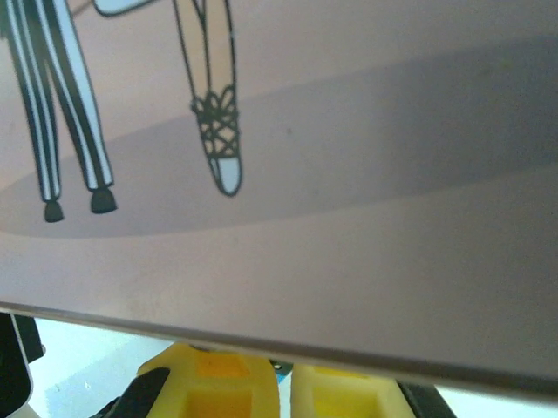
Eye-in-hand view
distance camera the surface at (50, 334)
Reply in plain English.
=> 26.7 cm from the camera.
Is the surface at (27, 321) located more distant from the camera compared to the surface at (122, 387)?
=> No.
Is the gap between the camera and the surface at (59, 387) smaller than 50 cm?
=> Yes.
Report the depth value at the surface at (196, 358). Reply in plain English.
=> 6.8 cm, roughly.
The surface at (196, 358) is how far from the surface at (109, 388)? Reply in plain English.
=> Close to 21.2 cm.
